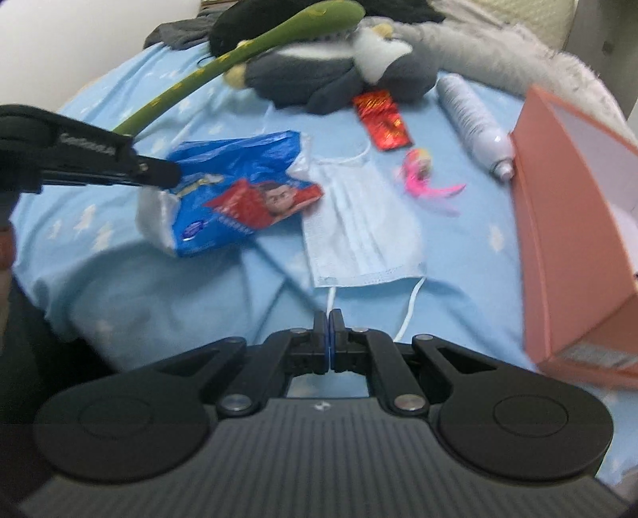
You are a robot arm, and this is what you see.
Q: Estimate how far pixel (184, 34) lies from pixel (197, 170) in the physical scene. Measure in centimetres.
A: ~79.9 centimetres
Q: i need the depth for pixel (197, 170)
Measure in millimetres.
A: ~205 millimetres
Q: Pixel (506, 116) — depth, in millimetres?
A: ~437 millimetres
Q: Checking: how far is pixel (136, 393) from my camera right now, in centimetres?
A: ~5.1 centimetres
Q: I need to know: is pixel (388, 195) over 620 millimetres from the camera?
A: no
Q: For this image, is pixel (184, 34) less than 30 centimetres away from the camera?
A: no
